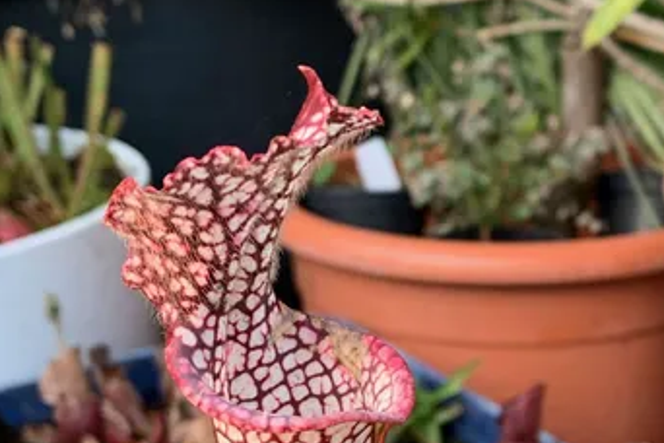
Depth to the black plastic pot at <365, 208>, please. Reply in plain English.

Along the camera's viewing axis, the black plastic pot at <365, 208> is 138.1 cm out.

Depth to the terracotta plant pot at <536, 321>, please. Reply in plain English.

Along the camera's viewing axis, the terracotta plant pot at <536, 321> is 124.4 cm out.

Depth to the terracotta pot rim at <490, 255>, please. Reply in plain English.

Along the camera's viewing axis, the terracotta pot rim at <490, 255> is 120.9 cm out.

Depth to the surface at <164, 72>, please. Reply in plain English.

Along the camera's viewing axis, the surface at <164, 72> is 144.6 cm out.

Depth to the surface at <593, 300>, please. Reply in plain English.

Along the camera's viewing axis, the surface at <593, 300> is 123.5 cm out.

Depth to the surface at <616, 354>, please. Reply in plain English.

Along the camera's viewing axis, the surface at <616, 354> is 126.5 cm out.

